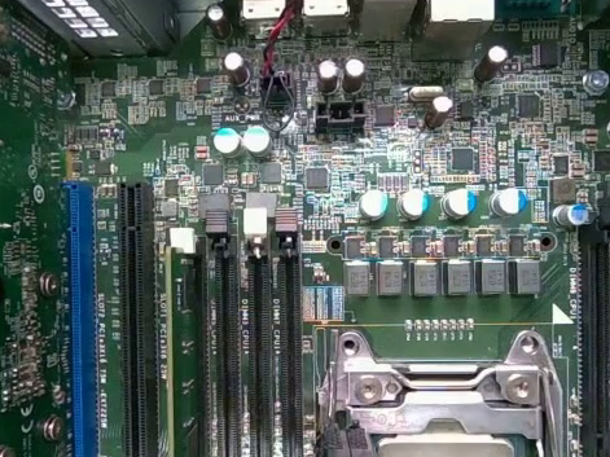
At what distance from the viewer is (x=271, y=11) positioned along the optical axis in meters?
0.153

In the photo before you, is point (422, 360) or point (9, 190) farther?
point (422, 360)

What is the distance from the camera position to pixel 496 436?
153mm

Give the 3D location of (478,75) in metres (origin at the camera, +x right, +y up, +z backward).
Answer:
(0.054, 0.048, -0.163)

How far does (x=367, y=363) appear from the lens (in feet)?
0.520

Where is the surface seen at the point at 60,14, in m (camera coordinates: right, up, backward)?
(-0.066, 0.058, -0.141)

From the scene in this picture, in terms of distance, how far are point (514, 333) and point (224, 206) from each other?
0.324ft

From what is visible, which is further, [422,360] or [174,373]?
[422,360]

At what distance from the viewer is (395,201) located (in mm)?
163

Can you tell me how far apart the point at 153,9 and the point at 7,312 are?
96 millimetres

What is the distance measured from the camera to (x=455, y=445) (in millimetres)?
151

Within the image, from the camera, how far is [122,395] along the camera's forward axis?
15.6cm

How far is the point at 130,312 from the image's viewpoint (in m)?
0.158

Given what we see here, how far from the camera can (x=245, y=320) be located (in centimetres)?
16.3

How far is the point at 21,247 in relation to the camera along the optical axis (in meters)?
0.131

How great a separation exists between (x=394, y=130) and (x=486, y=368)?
0.080 m

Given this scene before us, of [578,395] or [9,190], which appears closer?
[9,190]

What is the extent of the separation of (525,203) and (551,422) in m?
0.069

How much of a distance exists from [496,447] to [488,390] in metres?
0.017

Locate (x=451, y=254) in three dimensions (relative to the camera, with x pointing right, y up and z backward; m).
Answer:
(0.046, -0.008, -0.161)

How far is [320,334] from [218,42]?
100mm
